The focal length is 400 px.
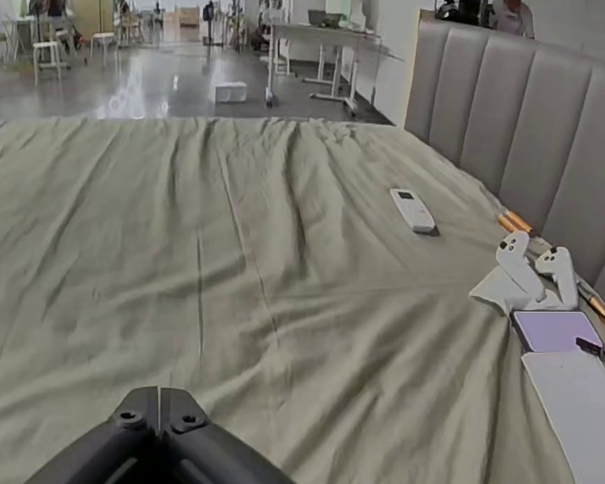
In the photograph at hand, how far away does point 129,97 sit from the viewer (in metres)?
3.251

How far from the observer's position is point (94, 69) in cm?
424.6

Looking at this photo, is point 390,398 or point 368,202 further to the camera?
point 368,202

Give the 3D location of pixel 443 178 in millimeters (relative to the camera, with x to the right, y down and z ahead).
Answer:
(331, -136, 894)

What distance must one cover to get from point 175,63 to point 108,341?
533.9 cm

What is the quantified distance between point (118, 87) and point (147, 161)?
3.526m

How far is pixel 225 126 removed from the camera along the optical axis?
102.0cm

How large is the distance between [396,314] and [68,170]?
2.041 feet

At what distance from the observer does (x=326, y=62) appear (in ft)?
16.380

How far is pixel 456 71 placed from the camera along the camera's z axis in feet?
3.111

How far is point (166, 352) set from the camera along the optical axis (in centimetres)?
36.1

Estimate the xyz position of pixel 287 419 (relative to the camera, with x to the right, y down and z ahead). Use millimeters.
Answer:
(-5, 154, 331)

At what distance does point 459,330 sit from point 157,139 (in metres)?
0.738

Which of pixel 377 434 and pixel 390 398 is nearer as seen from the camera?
pixel 377 434

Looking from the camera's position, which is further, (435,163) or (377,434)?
(435,163)

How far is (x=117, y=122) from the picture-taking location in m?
0.942

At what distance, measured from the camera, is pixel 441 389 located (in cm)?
39.4

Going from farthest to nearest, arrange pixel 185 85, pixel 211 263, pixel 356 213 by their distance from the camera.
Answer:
1. pixel 185 85
2. pixel 356 213
3. pixel 211 263

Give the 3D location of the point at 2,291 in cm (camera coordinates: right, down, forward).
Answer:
(-33.5, 6.2, 35.9)

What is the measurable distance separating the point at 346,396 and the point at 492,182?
69.1 centimetres

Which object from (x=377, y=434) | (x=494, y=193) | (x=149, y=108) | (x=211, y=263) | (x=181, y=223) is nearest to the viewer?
(x=377, y=434)

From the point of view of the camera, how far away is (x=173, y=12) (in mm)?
5996

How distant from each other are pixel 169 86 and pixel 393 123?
2269 mm
